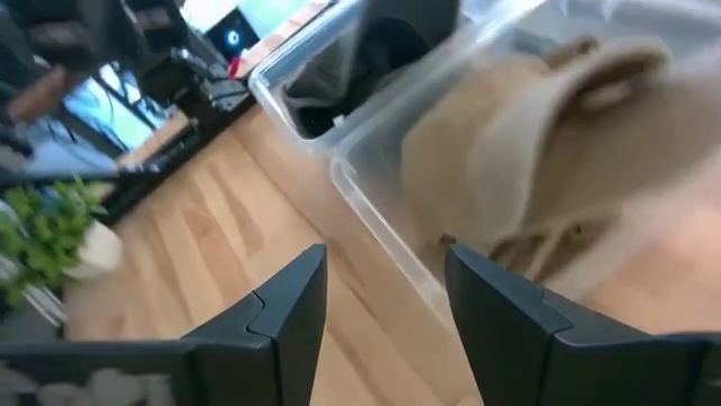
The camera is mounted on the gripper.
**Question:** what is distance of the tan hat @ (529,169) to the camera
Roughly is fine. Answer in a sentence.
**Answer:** I'd say 188 mm.

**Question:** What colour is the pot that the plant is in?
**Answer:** White

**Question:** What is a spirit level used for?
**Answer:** It is used to check whether a surface is perfectly horizontal or vertical.

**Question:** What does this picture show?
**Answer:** A black two-fingered gripper is held over a wooden surface near clear plastic bins, one with a tan fabric item and another with something dark, with a potted plant to the left.

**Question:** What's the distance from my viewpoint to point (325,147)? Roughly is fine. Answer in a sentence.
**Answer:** That's 302 mm.

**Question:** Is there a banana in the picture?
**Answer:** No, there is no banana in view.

